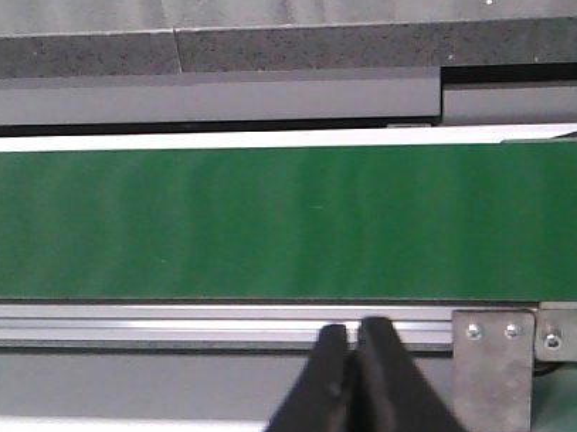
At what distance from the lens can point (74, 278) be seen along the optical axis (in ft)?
1.105

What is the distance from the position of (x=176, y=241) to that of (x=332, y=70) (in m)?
0.284

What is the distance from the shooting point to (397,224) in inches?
13.65

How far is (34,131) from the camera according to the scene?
685mm

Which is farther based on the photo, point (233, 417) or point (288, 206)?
point (288, 206)

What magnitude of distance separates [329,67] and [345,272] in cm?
30.8

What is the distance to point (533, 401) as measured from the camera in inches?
13.01

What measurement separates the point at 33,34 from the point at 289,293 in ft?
1.395

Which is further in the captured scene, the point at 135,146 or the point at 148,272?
the point at 135,146

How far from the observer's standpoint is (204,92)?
63.5 cm

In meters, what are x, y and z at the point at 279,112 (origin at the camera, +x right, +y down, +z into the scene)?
(-0.008, -0.094, 0.634)

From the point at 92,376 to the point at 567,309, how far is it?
24.6 cm

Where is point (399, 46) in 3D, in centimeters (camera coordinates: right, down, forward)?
(9.1, -14.0, 56.6)

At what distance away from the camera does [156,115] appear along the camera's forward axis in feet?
2.153

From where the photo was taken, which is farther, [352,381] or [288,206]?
[288,206]

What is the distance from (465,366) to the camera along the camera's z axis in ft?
0.983

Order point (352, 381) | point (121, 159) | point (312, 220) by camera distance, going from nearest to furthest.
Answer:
point (352, 381)
point (312, 220)
point (121, 159)

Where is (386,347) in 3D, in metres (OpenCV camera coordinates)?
(0.014, 0.019, 0.101)

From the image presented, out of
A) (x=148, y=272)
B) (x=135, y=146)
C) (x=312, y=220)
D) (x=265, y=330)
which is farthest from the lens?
(x=135, y=146)

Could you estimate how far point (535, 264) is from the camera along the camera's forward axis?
0.306 meters

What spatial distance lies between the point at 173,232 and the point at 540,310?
183 millimetres

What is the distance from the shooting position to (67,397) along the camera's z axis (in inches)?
14.72

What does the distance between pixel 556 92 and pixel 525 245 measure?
31.1 centimetres
